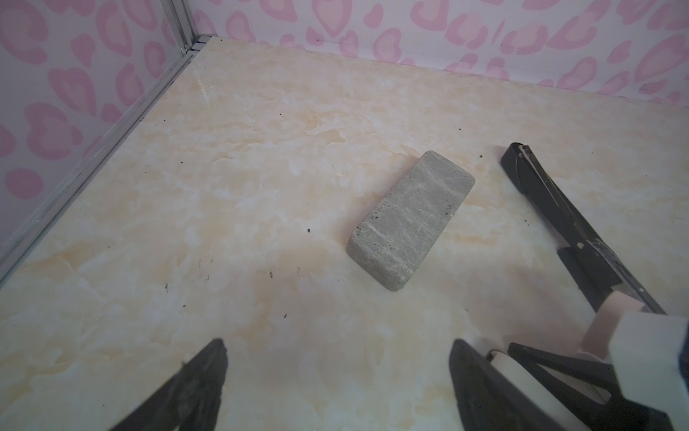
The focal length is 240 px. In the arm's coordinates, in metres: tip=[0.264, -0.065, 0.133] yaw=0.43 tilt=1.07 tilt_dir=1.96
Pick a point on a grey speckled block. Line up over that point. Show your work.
Grey speckled block: pixel (395, 235)
Going straight down, the gripper lands at: (319, 375)
Gap right in the image ~ 0.068 m
Gap up in the image ~ 0.103 m
Image right, in the arm's axes = (cos(yaw), sin(yaw)) = (cos(0.43), sin(0.43)) = (0.909, 0.417)
Image up, in the arm's axes = (-sin(yaw), cos(yaw)) = (-0.417, 0.909)
Move = gap right * image right + gap up * image up = 0.068 * (0.909, 0.417) + 0.103 * (-0.417, 0.909) = (0.019, 0.122) m
New position = tip + move = (0.264, -0.065) + (0.019, 0.122) = (0.283, 0.057) m
Length of the move = sqrt(0.019**2 + 0.122**2) = 0.123 m
Lined up already (within 0.02 m)? 0.123 >= 0.02, so no
